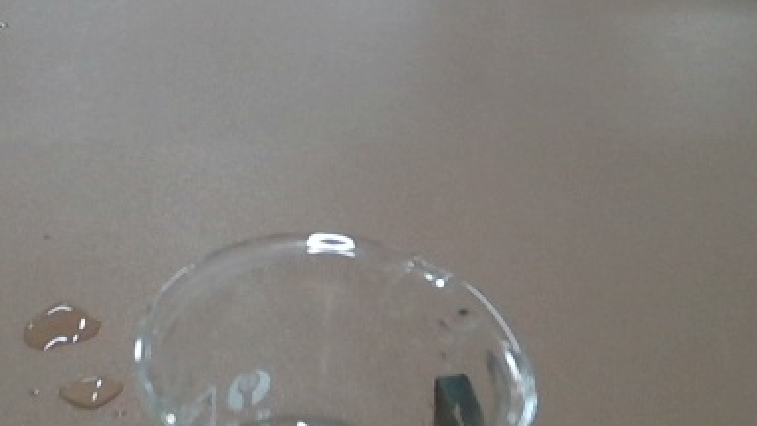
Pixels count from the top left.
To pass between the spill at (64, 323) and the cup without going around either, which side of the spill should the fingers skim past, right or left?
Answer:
Right.
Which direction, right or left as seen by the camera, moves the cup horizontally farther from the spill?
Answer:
Right.
